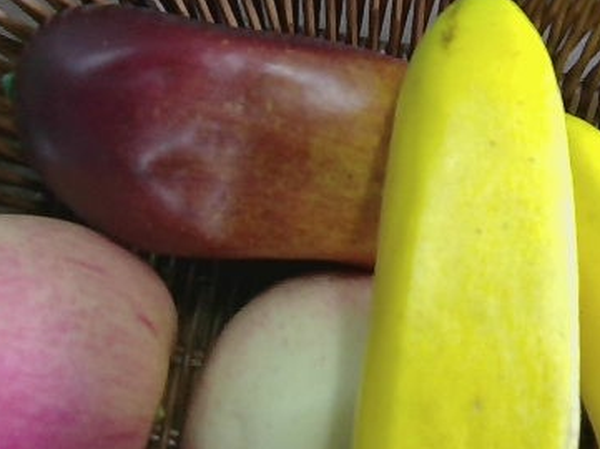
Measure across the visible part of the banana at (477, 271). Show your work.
True size: about 3.3 cm
Edge pixels: (378, 262), (577, 280)
Apparent size = sqrt((577 - 378)^2 + (280 - 262)^2) = 200 px
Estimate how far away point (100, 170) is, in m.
0.170
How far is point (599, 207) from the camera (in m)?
0.166
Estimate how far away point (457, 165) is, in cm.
13.0
